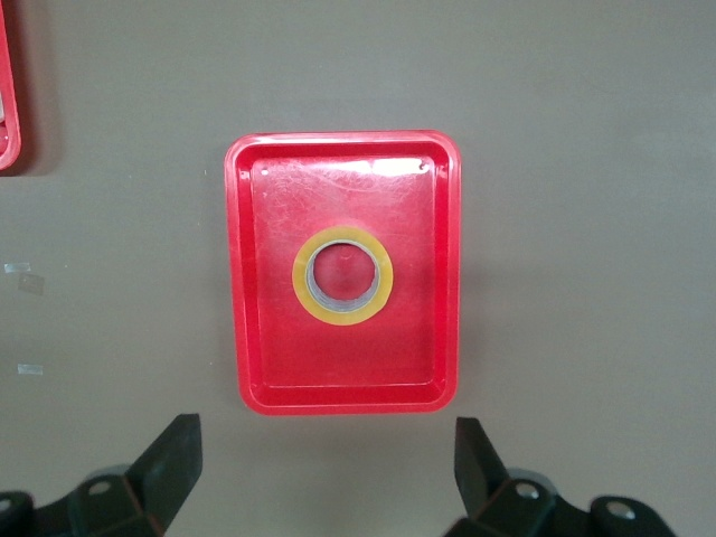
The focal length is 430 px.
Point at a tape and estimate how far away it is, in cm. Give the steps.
Location: (337, 312)
Edges: (292, 275), (393, 275)
Size in the image = 393 - 292 = 101 px
Real size: about 11.3 cm
Distance = focal length * real size / size in the image = 430 * 11.3 / 101 = 48.1 cm
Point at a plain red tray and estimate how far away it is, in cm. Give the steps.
Location: (388, 185)
Edges: (341, 132), (346, 411)
Size in the image = sqrt((346 - 341)^2 + (411 - 132)^2) = 279 px
Real size: about 33.2 cm
Distance = focal length * real size / size in the image = 430 * 33.2 / 279 = 51.2 cm
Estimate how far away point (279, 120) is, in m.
0.504
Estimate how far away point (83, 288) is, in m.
0.534
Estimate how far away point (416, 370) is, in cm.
55.2
